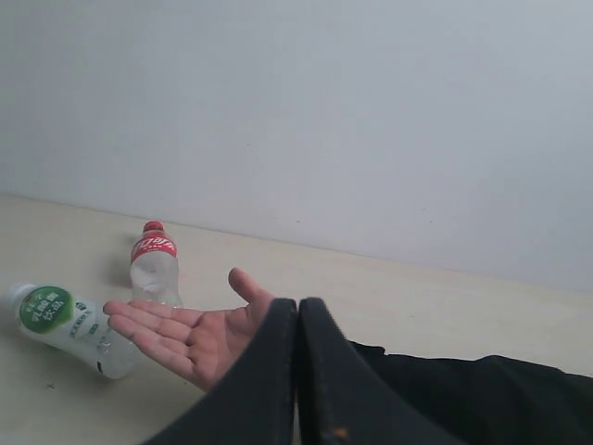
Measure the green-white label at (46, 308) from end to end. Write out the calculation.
Physical span: about 5.3 cm
Opposite edges: (46, 286), (46, 332)
Apparent span = 332 - 286 = 46 px
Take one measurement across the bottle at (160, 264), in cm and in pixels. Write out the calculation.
Physical span: about 6.0 cm
Opposite edges: (131, 267), (177, 263)
Apparent span = sqrt((177 - 131)^2 + (267 - 263)^2) = 46 px
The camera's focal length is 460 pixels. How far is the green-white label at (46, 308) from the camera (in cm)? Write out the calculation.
Depth = focal length * physical span / apparent span = 460 * 5.3 / 46 = 53.0 cm
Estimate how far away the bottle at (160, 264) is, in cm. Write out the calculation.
Depth = focal length * physical span / apparent span = 460 * 6.0 / 46 = 60.0 cm
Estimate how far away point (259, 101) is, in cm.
72.1
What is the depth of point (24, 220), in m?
0.798
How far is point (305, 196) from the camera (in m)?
0.774
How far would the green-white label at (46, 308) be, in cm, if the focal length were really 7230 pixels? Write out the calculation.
Depth = focal length * physical span / apparent span = 7230 * 5.3 / 46 = 833.0 cm
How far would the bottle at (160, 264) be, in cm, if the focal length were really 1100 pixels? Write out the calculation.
Depth = focal length * physical span / apparent span = 1100 * 6.0 / 46 = 143.5 cm
